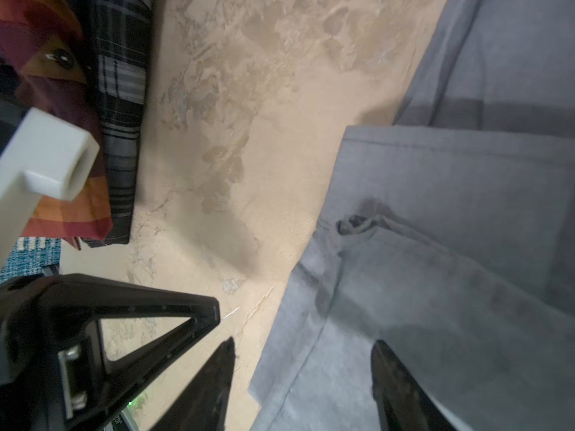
[request] After a vertical flip (top swapped with bottom), which half of the image would the part of the gray shirt located at [450, 228] be in, left or right?
[reply] right
[request] If the photo were rotated 180 degrees, which side would the dark checked cloth located at [121, 114] end up on, left or right?
[reply] right
